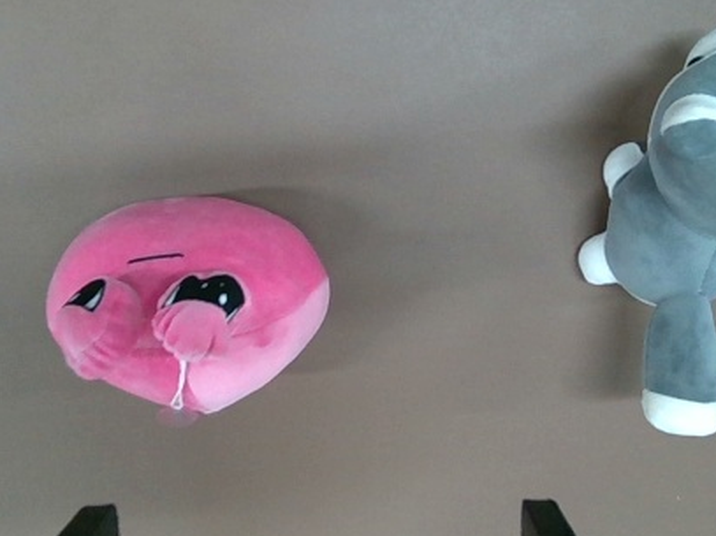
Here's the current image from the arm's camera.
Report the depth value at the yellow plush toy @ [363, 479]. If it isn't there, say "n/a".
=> n/a
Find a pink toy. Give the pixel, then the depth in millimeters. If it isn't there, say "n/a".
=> [189, 301], 362 millimeters
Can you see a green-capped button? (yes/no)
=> No
